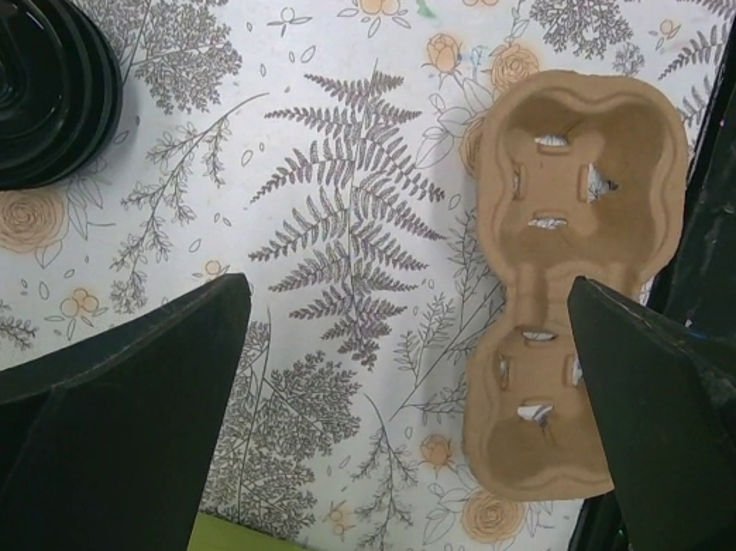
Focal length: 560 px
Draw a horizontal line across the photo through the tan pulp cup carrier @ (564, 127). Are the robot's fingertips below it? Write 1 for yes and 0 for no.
1

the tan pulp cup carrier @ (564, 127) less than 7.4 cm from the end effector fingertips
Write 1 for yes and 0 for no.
0

